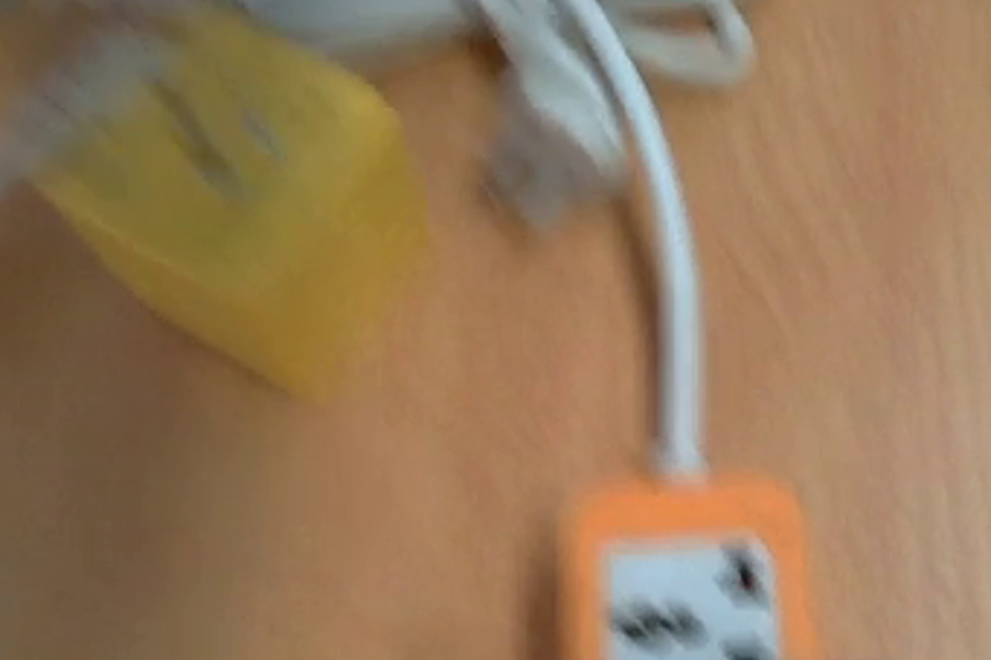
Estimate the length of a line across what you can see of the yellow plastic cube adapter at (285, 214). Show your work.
True size ≈ 7.9 cm
Endpoints: (121, 101), (393, 289)
Apparent size = √((393 − 121)² + (289 − 101)²) = 331 px
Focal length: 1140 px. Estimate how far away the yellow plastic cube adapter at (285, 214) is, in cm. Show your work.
Depth = focal length × true size ÷ apparent size = 1140 × 7.9 ÷ 331 = 27.2 cm
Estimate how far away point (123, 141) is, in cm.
25.5
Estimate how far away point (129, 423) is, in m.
0.294
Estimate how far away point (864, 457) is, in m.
0.269
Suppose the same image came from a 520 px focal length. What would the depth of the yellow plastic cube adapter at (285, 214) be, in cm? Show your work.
Depth = focal length × true size ÷ apparent size = 520 × 7.9 ÷ 331 = 12.4 cm
